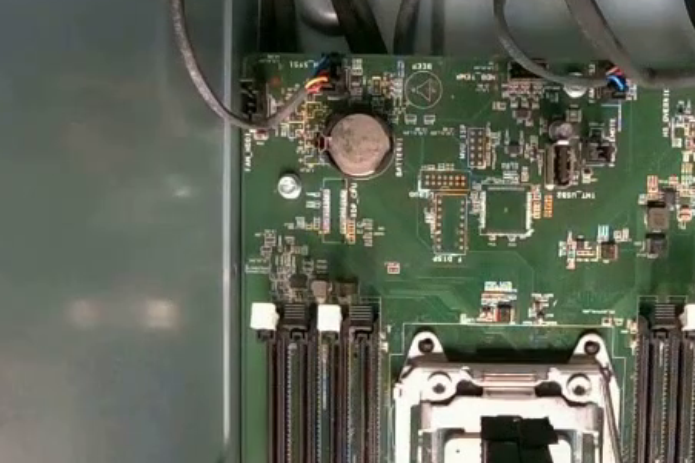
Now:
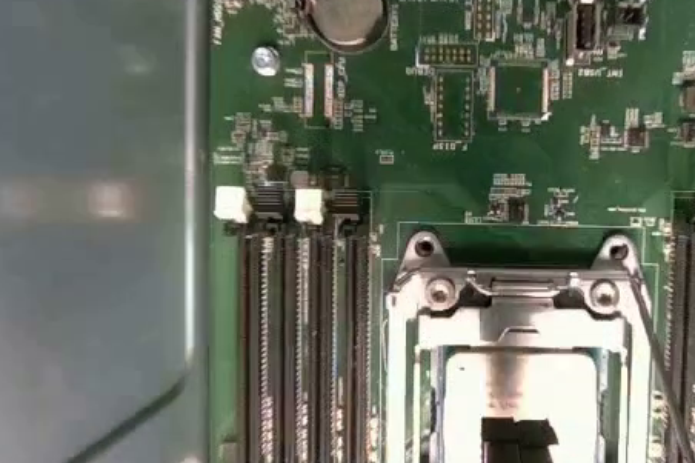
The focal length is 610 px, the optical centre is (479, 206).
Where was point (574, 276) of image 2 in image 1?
[553, 370]
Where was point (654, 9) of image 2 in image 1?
[622, 140]
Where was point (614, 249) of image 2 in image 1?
[588, 345]
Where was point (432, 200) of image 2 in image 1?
[432, 304]
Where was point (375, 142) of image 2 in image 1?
[384, 255]
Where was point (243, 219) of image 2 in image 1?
[273, 327]
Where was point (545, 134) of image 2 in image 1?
[528, 248]
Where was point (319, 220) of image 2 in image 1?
[337, 329]
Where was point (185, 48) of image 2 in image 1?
[221, 179]
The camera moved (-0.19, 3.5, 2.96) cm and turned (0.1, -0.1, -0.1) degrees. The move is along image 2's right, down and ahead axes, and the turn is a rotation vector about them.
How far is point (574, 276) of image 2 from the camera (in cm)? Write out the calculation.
In image 1: (553, 370)
Lens distortion: small
Corrected for the turn = (553, 370) rotated by (-0.1, 0.1, 0.1) degrees = (554, 371)
Shift in y = 371 - 276 = 95 px
Pixels from centre = 371 - 206 = 165 px
Depth = (focal length * move down - pixels from centre * move ahead) / shift = (610 * 3.5 - 165 * 2.96) / 95 = (2135 - 488.4) / 95 = 1646.6 / 95 = 17.3 cm
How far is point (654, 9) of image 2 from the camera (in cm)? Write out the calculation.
In image 1: (622, 140)
Lens distortion: small
Corrected for the turn = (622, 140) rotated by (-0.1, 0.1, 0.1) degrees = (623, 141)
Shift in y = 141 - 9 = 132 px
Pixels from centre = 141 - 206 = -65 px
Depth = (focal length * move down - pixels from centre * move ahead) / shift = (610 * 3.5 - (-65) * 2.96) / 132 = (2135 - (-192.4)) / 132 = 2327.4 / 132 = 17.6 cm
